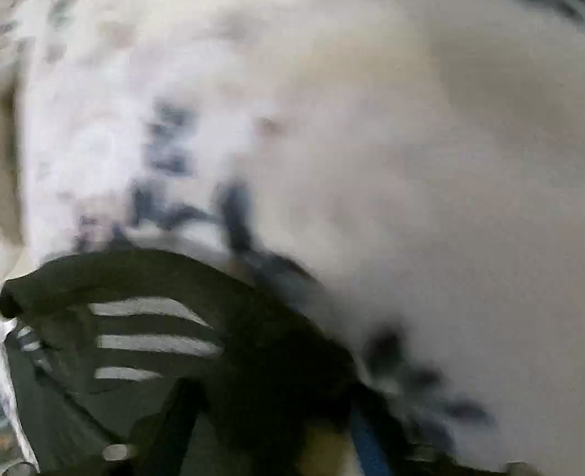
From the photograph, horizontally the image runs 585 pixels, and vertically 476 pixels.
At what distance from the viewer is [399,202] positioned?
0.084m

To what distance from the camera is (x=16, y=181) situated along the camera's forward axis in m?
0.248

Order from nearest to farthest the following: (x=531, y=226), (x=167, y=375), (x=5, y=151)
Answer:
(x=531, y=226)
(x=167, y=375)
(x=5, y=151)

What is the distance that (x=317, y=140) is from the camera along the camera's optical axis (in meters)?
0.093

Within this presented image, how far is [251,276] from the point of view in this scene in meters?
0.113

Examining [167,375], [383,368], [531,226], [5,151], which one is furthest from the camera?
[5,151]

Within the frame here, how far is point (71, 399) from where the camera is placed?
7.36 inches

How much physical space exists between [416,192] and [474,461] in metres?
0.082

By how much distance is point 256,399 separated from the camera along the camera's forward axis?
105mm

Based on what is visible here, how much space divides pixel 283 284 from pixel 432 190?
5.3 centimetres

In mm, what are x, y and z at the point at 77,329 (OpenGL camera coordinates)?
(-129, -50, -169)

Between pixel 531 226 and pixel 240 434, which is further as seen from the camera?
pixel 240 434

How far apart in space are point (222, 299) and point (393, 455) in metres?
0.074

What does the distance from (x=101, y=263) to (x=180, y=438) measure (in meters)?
0.092

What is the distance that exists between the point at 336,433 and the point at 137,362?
0.100 meters

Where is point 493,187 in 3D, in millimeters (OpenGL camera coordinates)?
(48, 14, -71)

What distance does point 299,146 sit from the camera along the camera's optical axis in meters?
0.097

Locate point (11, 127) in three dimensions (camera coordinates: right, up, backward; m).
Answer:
(-0.277, 0.130, -0.247)

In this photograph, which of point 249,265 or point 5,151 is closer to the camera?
point 249,265

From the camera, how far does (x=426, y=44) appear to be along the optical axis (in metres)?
0.073

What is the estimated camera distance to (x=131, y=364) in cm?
14.6

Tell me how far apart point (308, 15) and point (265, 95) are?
1.18 inches

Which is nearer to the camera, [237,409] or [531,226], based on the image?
[531,226]
